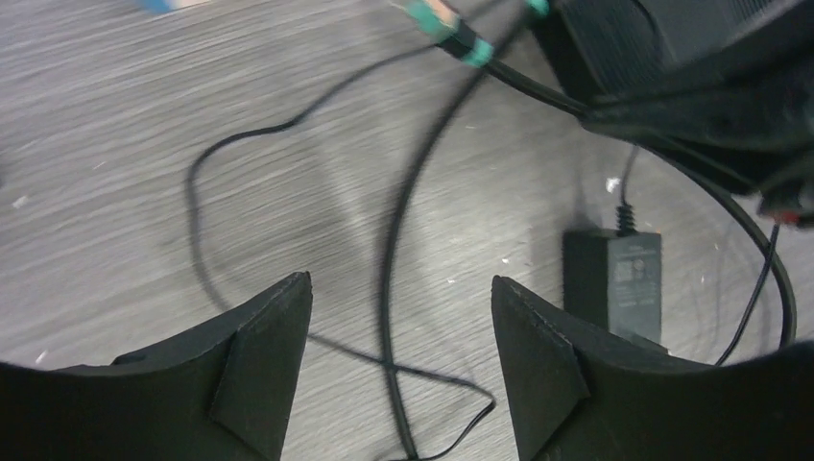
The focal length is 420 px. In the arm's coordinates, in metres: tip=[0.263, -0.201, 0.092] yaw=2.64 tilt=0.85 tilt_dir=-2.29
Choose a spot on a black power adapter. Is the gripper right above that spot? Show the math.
Black power adapter: pixel (611, 258)
Going straight down, the gripper lands at: (368, 259)
Offset right in the image ≈ 0.118 m
Offset up in the image ≈ 0.001 m
Image right, in the arm's axes = (cos(yaw), sin(yaw)) = (cos(2.64), sin(2.64)) = (-0.877, 0.481)
Image up, in the arm's axes = (-sin(yaw), cos(yaw)) = (-0.481, -0.877)
Move = offset right · image right + offset up · image up = 0.118 · (-0.877, 0.481) + 0.001 · (-0.481, -0.877) = (-0.104, 0.056) m
Goal = tip + move = (0.263, -0.201) + (-0.104, 0.056) = (0.159, -0.145) m
Length of the move = √((-0.104)² + 0.056²) = 0.118 m
Lined up (within 0.02 m)? 0.118 ≥ 0.02, so no
